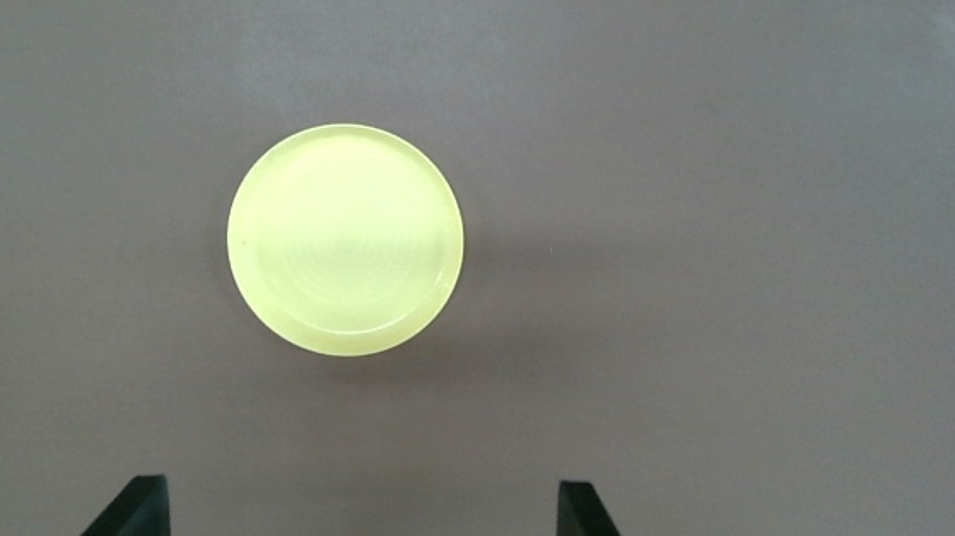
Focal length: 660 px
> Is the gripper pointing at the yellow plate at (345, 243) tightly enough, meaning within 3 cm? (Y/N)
N
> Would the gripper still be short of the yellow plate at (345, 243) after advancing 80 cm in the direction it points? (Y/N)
N
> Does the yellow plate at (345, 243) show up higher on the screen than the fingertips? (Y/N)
Y
